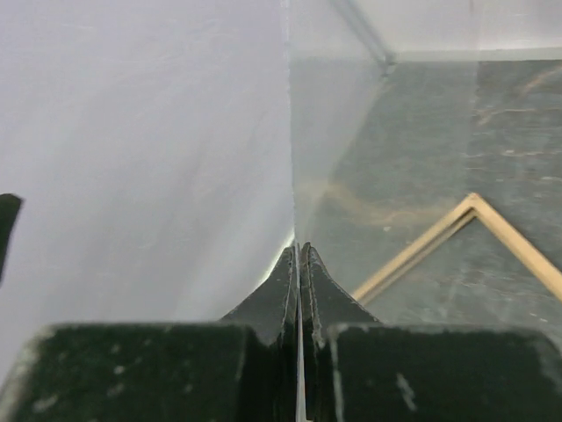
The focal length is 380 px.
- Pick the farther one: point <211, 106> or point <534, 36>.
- I'd go with point <211, 106>.
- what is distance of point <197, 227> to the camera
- About 717 millimetres.
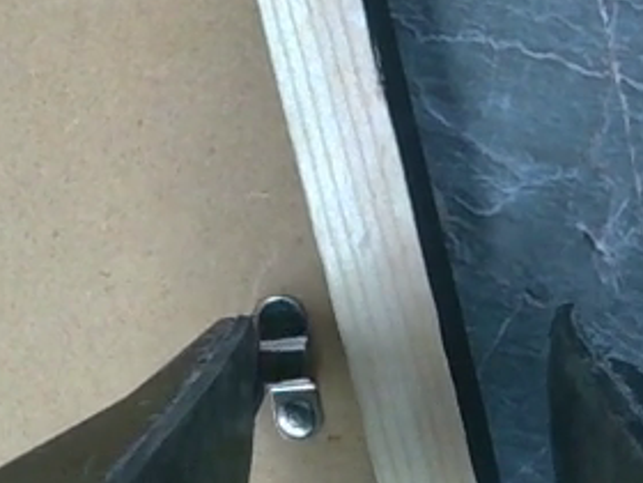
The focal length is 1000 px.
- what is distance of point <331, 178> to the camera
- About 150 millimetres.
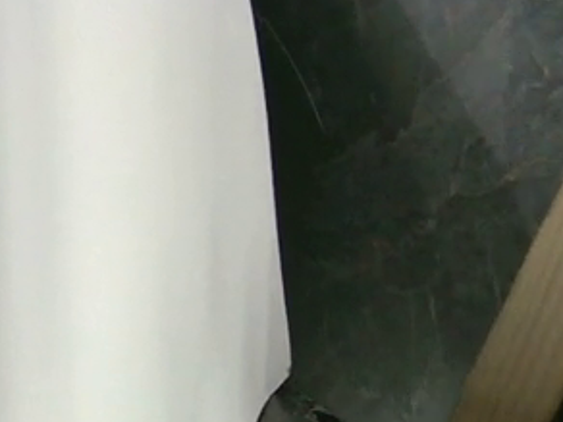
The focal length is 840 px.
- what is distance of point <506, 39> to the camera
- About 162 millimetres.
